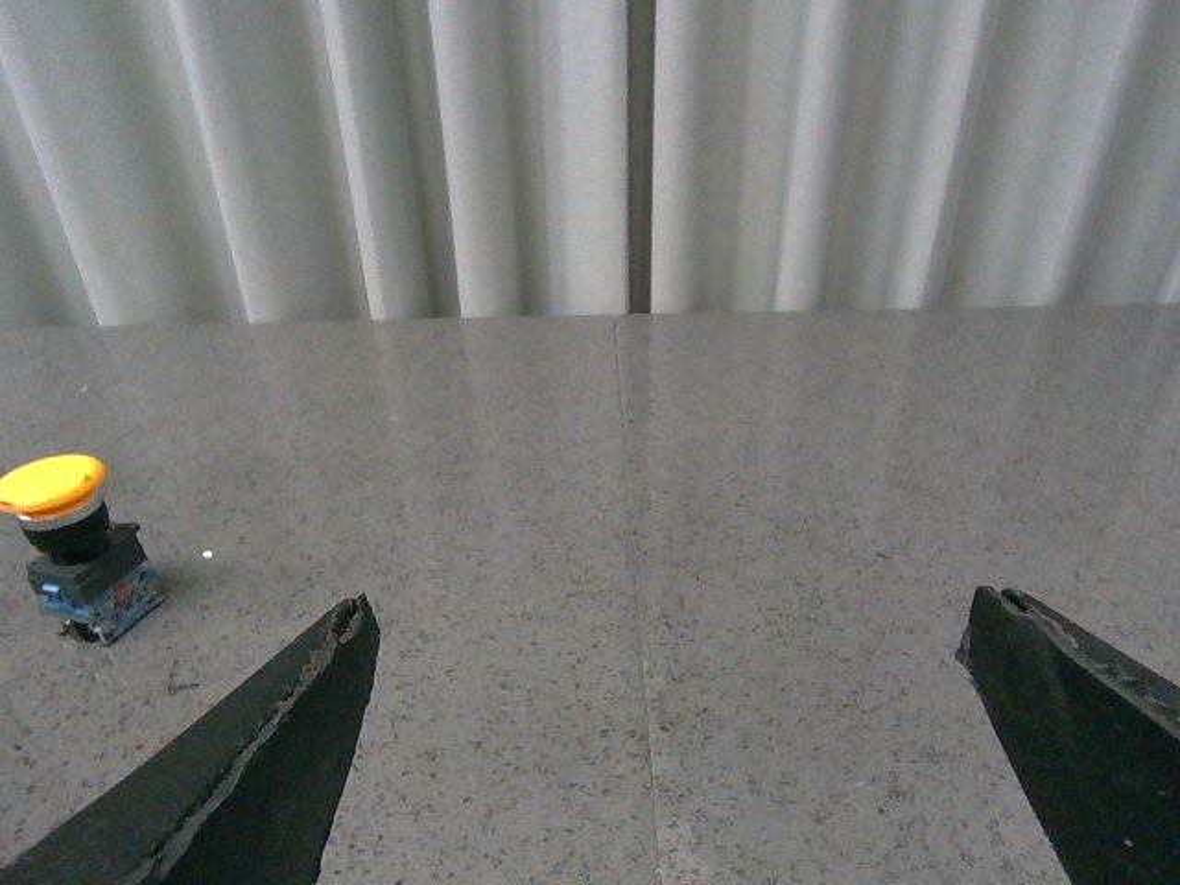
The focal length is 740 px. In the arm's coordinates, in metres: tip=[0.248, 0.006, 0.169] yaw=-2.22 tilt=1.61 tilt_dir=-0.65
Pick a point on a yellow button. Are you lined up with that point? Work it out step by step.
Yellow button: pixel (50, 487)
Going straight down, the gripper lands: below the picture
Offset right in the picture ≈ -0.232 m
Offset up in the picture ≈ 0.178 m
Picture right, in the arm's axes = (cos(yaw), sin(yaw)) = (cos(-2.22), sin(-2.22)) = (-0.605, -0.797)
Picture up, in the arm's axes = (-sin(yaw), cos(yaw)) = (0.797, -0.605)
Move = offset right × picture right + offset up × picture up = -0.232 × (-0.605, -0.797) + 0.178 × (0.797, -0.605) = (0.282, 0.077) m
Target = tip + move = (0.248, 0.006) + (0.282, 0.077) = (0.530, 0.083) m
Length of the move = √(0.282² + 0.077²) = 0.292 m
Lined up (within 0.02 m)? 0.292 ≥ 0.02, so no
